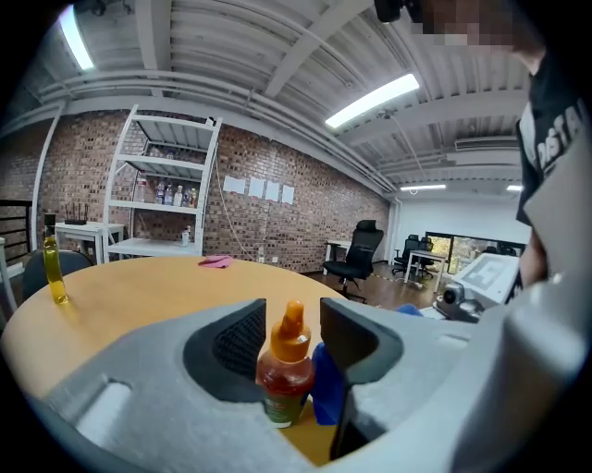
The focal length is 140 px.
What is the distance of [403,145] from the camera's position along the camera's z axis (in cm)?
227.1

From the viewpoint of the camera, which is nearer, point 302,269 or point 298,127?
point 298,127

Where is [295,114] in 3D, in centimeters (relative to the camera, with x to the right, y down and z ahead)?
(-0.1, -170.1, 163.3)

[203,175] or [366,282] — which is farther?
[366,282]

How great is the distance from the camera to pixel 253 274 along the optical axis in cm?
59.7

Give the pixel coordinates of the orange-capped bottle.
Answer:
(282, 374)

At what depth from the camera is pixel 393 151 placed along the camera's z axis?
2.61 metres

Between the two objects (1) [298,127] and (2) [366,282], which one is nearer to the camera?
(1) [298,127]

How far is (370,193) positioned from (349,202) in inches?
47.44

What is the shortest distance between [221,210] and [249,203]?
1.359 feet

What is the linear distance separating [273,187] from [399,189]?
14.353 feet

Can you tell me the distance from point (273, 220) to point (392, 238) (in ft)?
15.34

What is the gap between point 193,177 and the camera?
1.51m

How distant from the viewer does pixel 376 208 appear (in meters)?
4.25

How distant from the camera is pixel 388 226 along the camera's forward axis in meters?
4.89

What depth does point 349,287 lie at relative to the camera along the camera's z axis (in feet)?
7.42

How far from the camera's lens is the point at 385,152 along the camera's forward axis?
276.2 centimetres

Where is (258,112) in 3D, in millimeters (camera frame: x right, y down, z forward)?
(-538, -1761, 1615)
